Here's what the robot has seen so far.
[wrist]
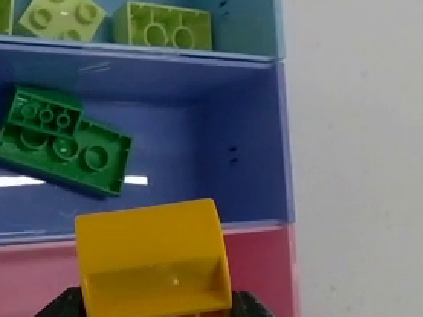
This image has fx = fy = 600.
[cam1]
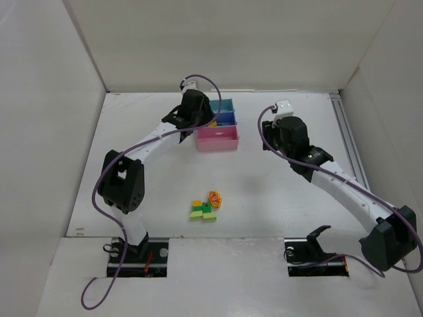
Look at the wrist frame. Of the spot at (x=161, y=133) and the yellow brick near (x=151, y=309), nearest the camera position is the yellow brick near (x=151, y=309).
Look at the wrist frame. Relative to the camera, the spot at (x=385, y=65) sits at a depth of 16.7 in.
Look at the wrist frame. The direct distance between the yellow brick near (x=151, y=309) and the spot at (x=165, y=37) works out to 8.2 in.
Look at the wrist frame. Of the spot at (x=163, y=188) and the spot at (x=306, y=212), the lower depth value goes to the spot at (x=163, y=188).
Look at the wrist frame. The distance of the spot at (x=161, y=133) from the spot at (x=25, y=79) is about 3.3 in.
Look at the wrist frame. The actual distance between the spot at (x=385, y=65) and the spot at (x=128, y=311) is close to 13.4 in.
